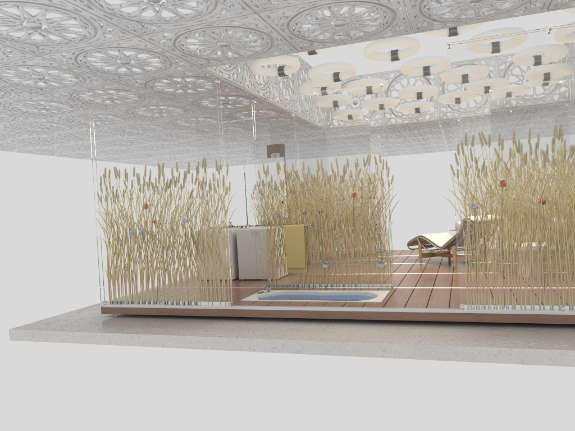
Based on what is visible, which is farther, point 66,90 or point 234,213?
point 234,213

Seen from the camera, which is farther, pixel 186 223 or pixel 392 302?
pixel 186 223

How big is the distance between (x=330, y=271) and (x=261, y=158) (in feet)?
5.94

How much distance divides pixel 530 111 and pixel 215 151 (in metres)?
3.27

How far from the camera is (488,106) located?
4.73 meters

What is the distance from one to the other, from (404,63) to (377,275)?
3.11 meters

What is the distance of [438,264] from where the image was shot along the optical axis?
8357 mm

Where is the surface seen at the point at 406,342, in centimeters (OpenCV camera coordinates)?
(107, 114, 445)

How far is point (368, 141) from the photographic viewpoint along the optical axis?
637 cm

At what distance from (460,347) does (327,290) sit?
235 cm

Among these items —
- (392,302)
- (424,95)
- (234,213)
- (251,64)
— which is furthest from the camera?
(424,95)

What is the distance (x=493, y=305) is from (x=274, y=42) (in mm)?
3388

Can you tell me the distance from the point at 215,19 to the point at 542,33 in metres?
2.98

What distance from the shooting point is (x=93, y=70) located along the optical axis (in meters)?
5.70

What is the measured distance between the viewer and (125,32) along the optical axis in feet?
15.0

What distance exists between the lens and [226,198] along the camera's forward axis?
18.9ft

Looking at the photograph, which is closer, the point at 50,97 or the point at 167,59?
the point at 167,59

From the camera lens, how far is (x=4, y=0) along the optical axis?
3785 millimetres

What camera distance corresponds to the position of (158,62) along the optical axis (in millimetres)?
5549

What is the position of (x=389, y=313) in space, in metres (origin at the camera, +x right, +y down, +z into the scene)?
(1.05, 1.01, 5.13)

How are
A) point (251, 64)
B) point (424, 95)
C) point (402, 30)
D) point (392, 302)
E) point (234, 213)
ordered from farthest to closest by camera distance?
point (424, 95), point (234, 213), point (251, 64), point (392, 302), point (402, 30)

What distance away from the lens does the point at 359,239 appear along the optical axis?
6.45 meters

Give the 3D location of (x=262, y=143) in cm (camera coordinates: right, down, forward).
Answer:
(-34, -98, 685)
